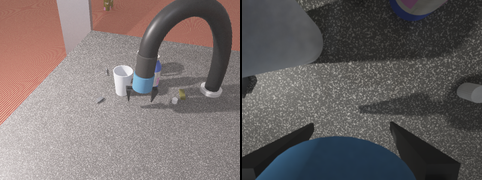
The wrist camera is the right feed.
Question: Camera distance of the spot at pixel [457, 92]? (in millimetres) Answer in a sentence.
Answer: Relative to the camera, the spot at pixel [457, 92] sits at a depth of 137 millimetres.

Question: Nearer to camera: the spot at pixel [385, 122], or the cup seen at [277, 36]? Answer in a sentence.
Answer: Comparing how far the spot at pixel [385, 122] and the cup seen at [277, 36] are from the camera, the nearer is the cup seen at [277, 36].

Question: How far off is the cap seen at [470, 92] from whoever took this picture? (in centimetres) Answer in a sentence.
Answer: In camera coordinates, the cap seen at [470, 92] has a depth of 12.1 centimetres.

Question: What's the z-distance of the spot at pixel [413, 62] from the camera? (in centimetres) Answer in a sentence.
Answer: The camera sees the spot at pixel [413, 62] at a depth of 13.1 centimetres.

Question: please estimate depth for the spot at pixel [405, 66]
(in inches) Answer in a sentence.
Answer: From the viewpoint of this photo, the spot at pixel [405, 66] is 5.2 inches away.

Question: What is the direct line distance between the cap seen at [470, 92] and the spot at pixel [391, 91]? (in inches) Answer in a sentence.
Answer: The spot at pixel [391, 91] lies at a distance from the cap seen at [470, 92] of about 3.6 inches.

